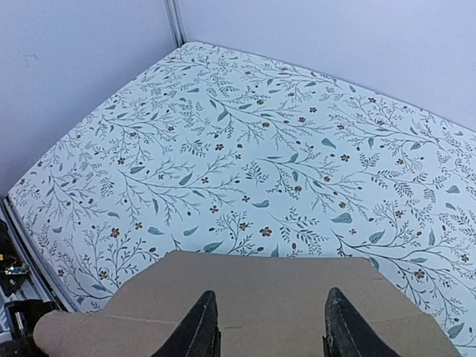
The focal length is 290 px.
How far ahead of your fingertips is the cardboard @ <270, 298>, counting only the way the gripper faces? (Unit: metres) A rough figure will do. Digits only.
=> 0.12
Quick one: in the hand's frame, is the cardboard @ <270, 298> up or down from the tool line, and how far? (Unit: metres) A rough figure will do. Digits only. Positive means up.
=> -0.16
